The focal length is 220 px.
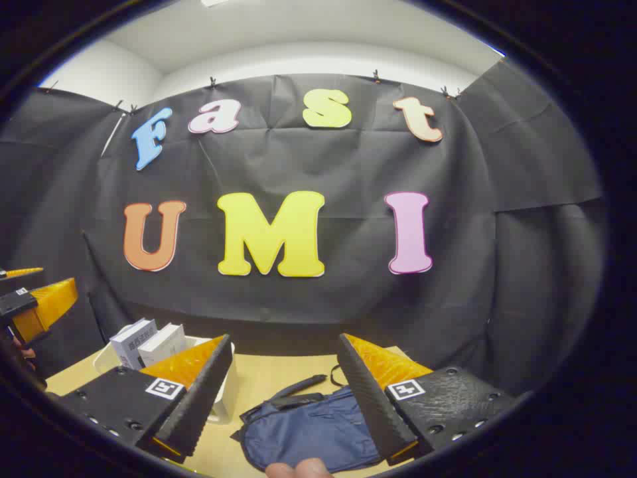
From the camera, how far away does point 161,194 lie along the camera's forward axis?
668mm

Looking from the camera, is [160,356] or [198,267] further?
[198,267]

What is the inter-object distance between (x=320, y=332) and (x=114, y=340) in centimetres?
61.8

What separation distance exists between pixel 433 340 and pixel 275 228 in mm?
763

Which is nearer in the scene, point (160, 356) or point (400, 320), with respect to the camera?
point (160, 356)

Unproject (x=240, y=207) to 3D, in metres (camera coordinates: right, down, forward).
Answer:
(-0.256, -0.126, 0.695)

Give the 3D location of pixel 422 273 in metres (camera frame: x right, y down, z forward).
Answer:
(0.362, 0.123, 0.685)

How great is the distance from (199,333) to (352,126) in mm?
1064

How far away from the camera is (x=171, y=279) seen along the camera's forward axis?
25.87 inches

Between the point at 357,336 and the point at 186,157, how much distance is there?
39.15 inches

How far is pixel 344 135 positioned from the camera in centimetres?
72.8

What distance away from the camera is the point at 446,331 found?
672mm

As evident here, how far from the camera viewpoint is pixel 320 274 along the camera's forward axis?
69.1 centimetres

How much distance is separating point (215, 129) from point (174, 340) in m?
0.86

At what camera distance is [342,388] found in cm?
50.8

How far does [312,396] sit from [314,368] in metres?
0.20

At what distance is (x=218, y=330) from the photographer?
2.149ft

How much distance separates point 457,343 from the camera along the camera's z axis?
65.4 cm

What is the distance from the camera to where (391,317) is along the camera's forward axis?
697 millimetres

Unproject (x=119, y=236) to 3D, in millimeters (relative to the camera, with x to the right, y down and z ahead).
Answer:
(-821, -43, 635)
